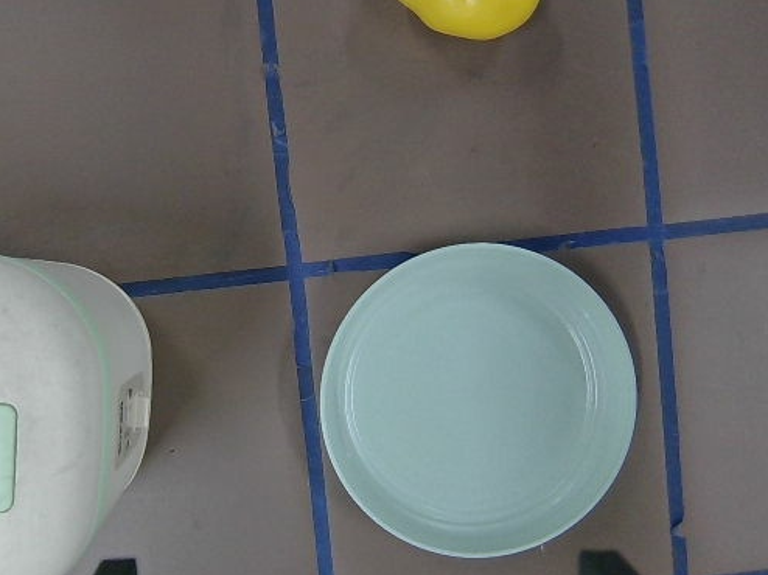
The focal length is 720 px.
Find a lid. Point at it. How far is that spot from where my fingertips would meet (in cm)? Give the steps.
Where the fingertips would meet: pixel (355, 574), depth ≈ 16.0 cm
Lid: pixel (478, 383), depth ≈ 47.5 cm
Ahead = object depth − fingertip depth = 47.5 − 16.0 = 31.5 cm
Right of the fingertips ≈ 10.3 cm
Down from the fingertips ≈ -0.8 cm
Distance = √(ahead² + right² + down²) = √(31.5² + 10.3² + (-0.8)²) = 33.2 cm
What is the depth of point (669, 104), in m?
0.47
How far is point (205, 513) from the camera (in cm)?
48.7
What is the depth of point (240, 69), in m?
0.47
